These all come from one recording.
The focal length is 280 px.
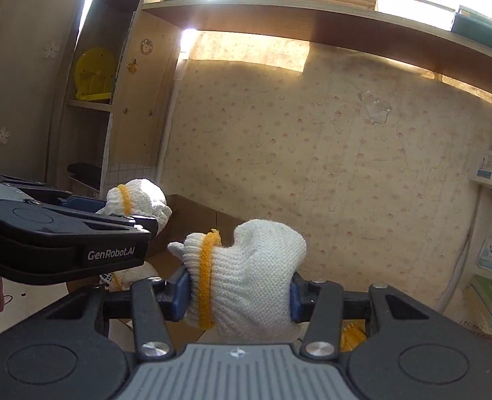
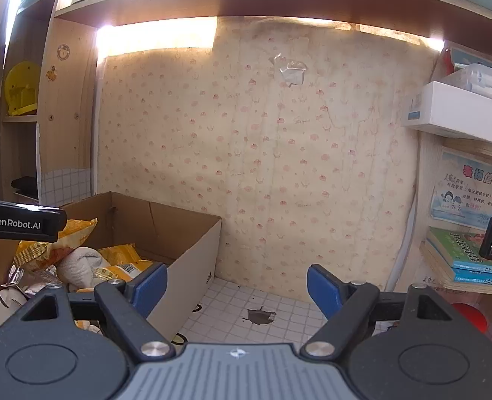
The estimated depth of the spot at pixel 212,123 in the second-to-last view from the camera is 49.3 cm.
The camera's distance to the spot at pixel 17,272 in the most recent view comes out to 26.1 cm.
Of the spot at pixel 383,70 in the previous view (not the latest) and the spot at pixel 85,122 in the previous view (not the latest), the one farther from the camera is the spot at pixel 85,122 in the previous view (not the latest).
